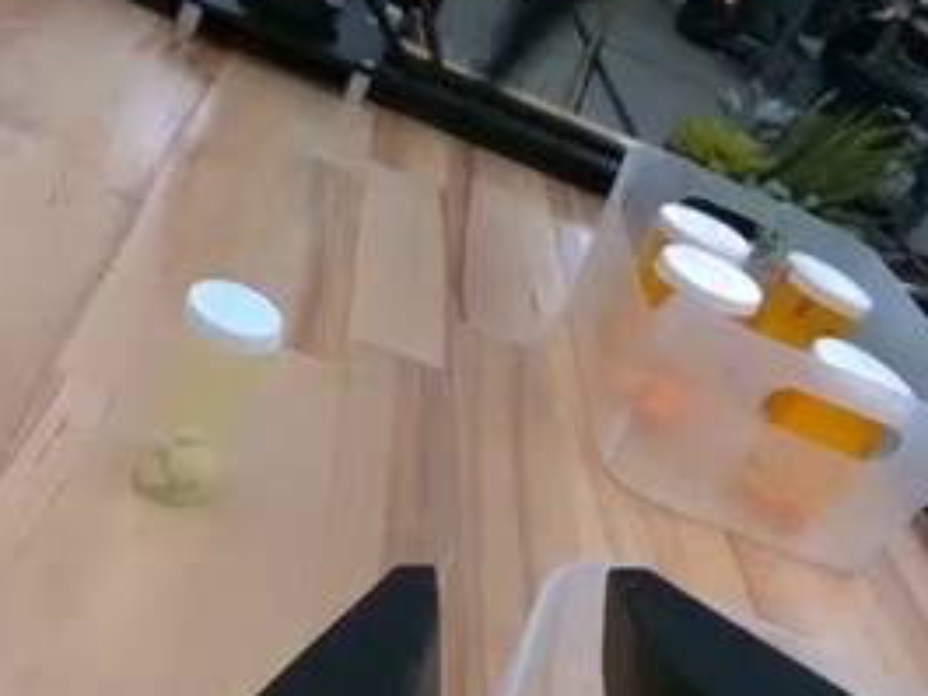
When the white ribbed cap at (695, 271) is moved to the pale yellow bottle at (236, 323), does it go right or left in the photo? Left.
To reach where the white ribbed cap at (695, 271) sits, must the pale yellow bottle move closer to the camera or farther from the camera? Farther.
